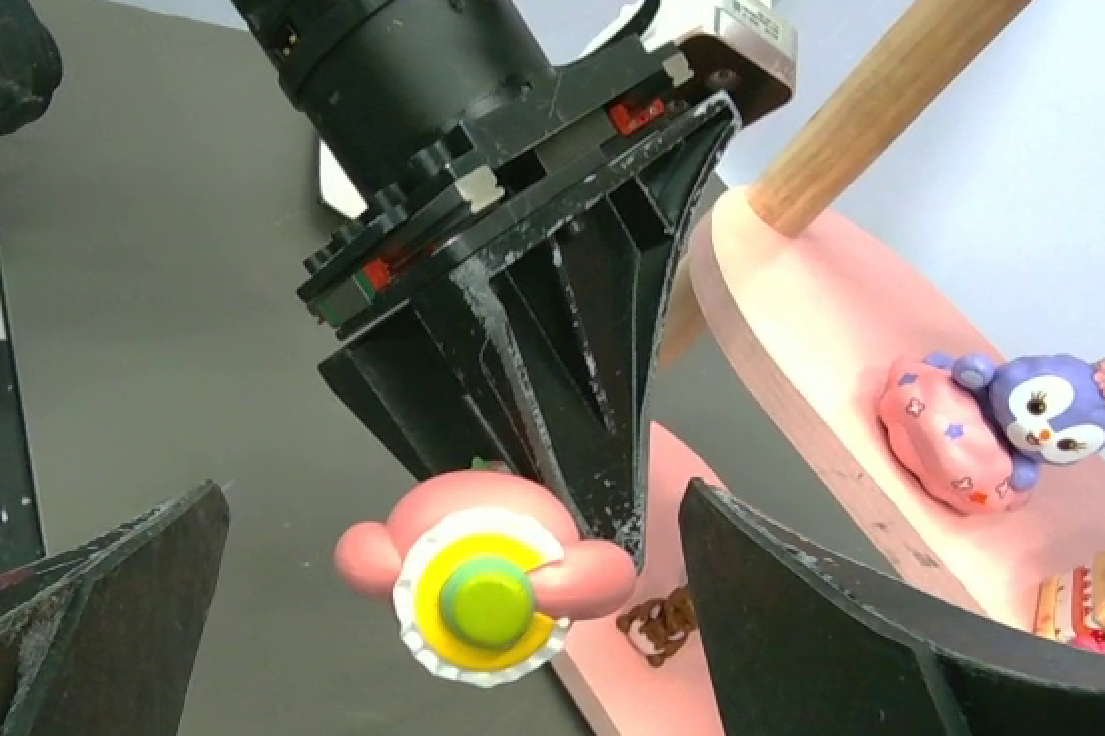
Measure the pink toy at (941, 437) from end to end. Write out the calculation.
Physical size ≈ 5.5 cm
Opposite edges: (892, 364), (992, 511)
Size in pixels = √((992 - 892)² + (511 - 364)²) = 178 px
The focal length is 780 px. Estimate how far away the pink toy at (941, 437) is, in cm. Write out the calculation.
Depth = focal length · physical size / size in pixels = 780 · 5.5 / 178 = 24.1 cm
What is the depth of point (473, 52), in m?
0.170
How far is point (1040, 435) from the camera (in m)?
0.224
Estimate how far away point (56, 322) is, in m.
0.369
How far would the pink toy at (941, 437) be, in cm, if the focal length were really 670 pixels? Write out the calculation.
Depth = focal length · physical size / size in pixels = 670 · 5.5 / 178 = 20.7 cm
